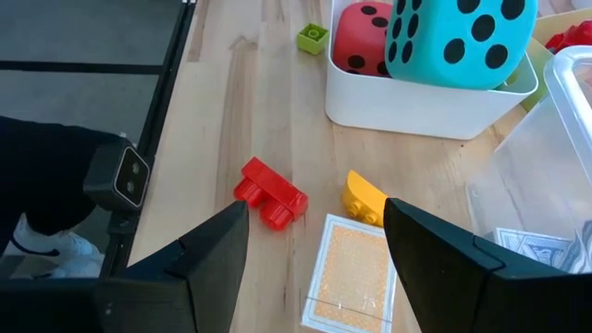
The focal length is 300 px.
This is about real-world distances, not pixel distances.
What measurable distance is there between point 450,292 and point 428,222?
20 millimetres

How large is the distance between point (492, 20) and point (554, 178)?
0.12m

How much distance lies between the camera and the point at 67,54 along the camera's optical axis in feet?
5.07

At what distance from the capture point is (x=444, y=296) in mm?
72

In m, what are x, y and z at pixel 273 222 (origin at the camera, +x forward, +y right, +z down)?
(0.258, -0.018, 0.049)

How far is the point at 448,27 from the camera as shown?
0.20 metres

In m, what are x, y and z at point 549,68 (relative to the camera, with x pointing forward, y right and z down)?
(0.186, 0.159, -0.060)

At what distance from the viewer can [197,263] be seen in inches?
2.50

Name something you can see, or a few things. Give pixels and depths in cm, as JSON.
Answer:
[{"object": "yellow block", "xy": [363, 196], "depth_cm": 26.2}, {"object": "red block", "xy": [270, 193], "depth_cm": 25.8}, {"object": "orange card pack", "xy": [351, 272], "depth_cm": 24.2}]

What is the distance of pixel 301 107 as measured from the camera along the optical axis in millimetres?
349

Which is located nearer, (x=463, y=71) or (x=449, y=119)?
(x=463, y=71)

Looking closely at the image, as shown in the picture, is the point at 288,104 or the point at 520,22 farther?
the point at 288,104

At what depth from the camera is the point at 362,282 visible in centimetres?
23.9

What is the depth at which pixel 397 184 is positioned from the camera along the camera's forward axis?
30.4 centimetres

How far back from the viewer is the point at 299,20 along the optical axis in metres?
0.43

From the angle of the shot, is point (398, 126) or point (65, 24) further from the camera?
point (65, 24)

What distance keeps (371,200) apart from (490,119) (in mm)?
154

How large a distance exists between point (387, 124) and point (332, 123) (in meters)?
0.06
